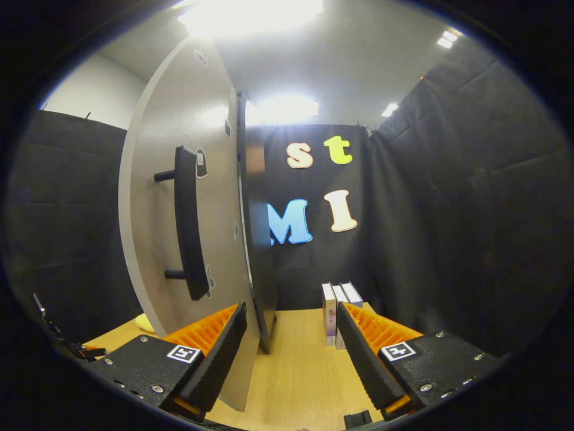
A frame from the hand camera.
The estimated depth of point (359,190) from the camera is 43 centimeters.
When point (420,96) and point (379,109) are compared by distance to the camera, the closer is point (420,96).
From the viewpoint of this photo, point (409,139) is 30 centimeters away.
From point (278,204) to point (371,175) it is 24 centimeters.
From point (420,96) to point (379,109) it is 101 centimeters.
